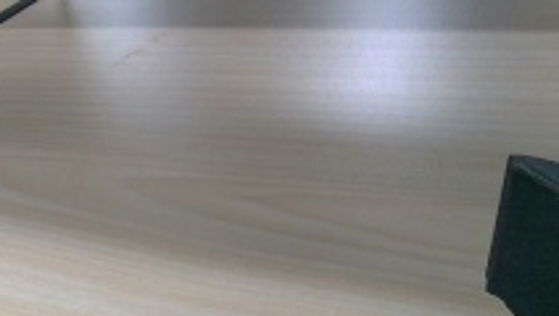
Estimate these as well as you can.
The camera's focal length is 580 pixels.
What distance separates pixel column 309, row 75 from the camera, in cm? I'd estimate 39.5 cm.
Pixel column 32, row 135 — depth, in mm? Maybe 350 mm.
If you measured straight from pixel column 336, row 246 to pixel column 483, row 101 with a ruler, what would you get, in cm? roughly 14.5 cm
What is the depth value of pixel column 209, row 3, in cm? Roughly 51.7 cm from the viewpoint.
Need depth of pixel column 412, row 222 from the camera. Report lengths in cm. Pixel column 412, row 222 sits about 27.3 cm away.
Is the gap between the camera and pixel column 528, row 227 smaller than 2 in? No.
